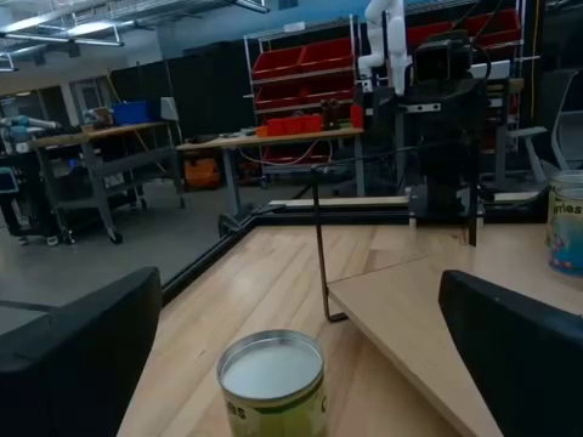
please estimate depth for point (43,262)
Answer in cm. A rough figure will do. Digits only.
336
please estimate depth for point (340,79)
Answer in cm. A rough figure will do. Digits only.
426
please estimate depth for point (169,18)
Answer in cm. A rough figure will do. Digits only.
512
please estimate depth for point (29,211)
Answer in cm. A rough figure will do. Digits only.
388
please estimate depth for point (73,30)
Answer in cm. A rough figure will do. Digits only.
508
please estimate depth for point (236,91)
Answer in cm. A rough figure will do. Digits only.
482
